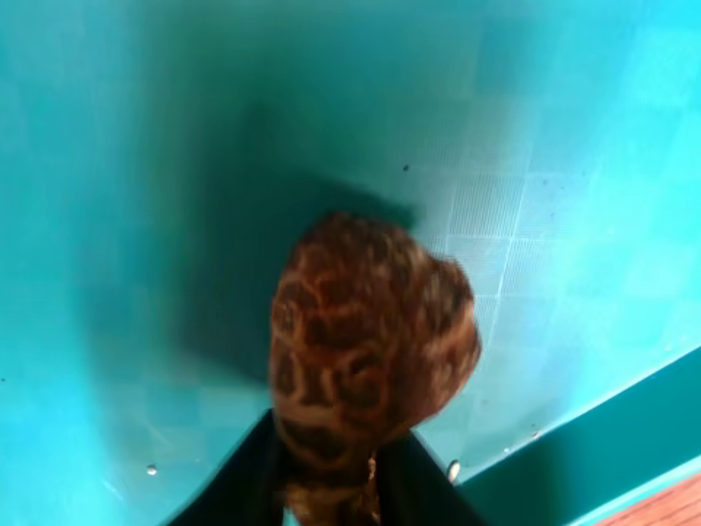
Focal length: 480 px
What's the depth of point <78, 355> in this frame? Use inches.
Point <78, 355> sits about 4.0 in away.
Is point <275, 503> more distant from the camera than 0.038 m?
yes
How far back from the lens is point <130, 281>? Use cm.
Looks like 9.3 cm.
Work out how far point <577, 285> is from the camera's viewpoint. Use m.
Roughly 0.098 m.
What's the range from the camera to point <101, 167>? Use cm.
It's roughly 8.3 cm from the lens.
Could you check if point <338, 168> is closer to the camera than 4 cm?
no
